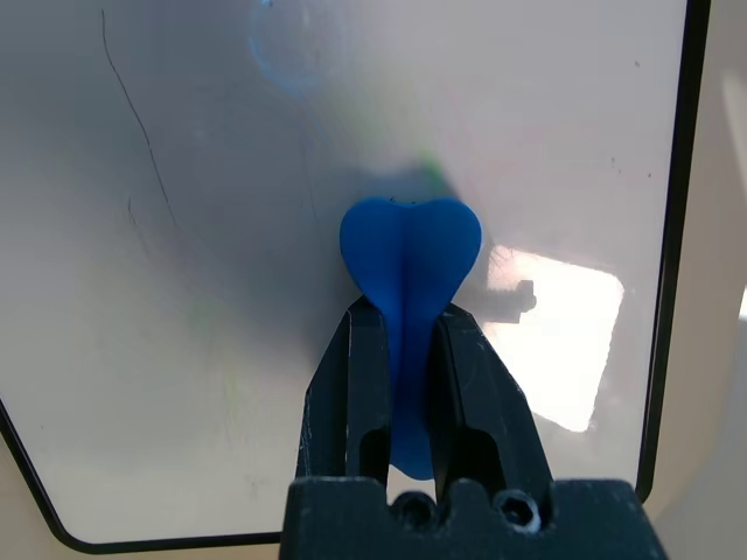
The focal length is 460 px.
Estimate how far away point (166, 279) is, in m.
0.129
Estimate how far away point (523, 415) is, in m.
0.081
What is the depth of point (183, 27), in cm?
10.7
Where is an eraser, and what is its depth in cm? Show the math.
Position in the image: (409, 263)
Opposite edges: (410, 203), (410, 476)
Apparent size = 476 - 203 = 273 px
Real size ~ 6.6 cm
Distance from the camera = focal length * real size / apparent size = 460 * 6.6 / 273 = 11.1 cm
